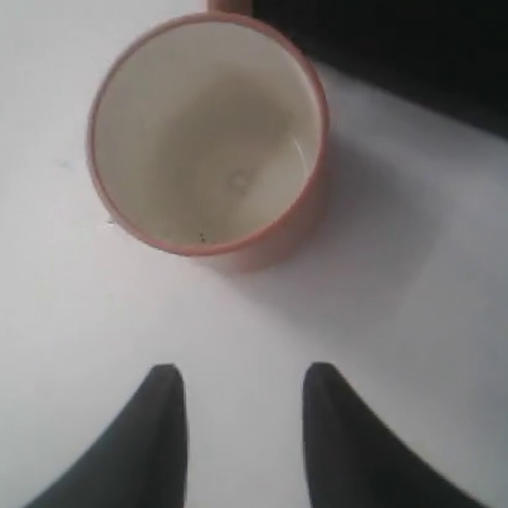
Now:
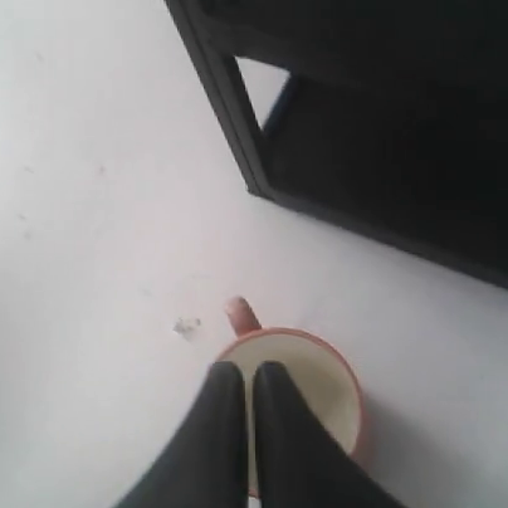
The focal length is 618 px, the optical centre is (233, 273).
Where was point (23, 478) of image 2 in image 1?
out of view
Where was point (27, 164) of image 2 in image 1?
out of view
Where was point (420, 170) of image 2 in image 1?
out of view
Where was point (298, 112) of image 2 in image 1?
out of view
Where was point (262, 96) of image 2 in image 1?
out of view
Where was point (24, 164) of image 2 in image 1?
out of view
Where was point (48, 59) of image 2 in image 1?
out of view
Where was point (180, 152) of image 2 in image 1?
out of view
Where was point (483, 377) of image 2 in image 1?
out of view
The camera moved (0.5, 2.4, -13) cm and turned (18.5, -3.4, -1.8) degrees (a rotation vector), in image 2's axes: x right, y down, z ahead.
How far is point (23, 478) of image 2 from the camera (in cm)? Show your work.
Same point in image 1: out of view, so can't triangulate
Depth by eye ≈ 42.5 cm
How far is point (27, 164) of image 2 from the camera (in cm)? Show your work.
Same point in image 1: out of view, so can't triangulate
Depth by eye ≈ 53.8 cm
